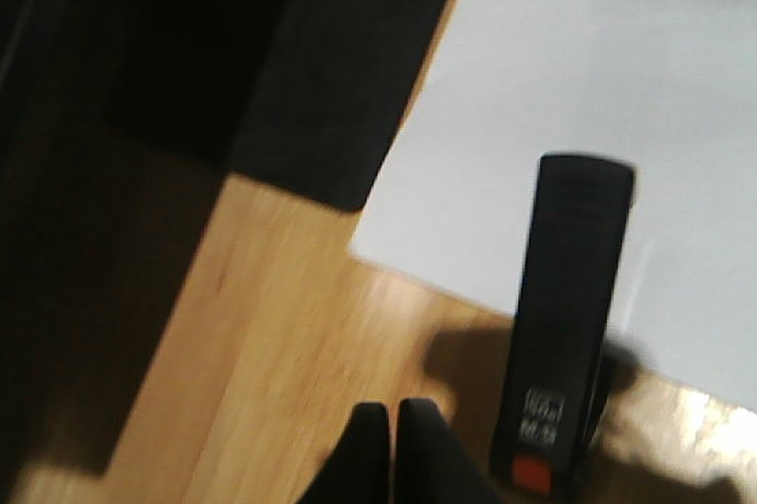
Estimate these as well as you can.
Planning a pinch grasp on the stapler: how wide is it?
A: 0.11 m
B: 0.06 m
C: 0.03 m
C
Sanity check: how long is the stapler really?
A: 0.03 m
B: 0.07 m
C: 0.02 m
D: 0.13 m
D
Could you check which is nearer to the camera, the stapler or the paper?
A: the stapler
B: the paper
A
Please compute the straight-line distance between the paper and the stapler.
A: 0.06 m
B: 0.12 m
B
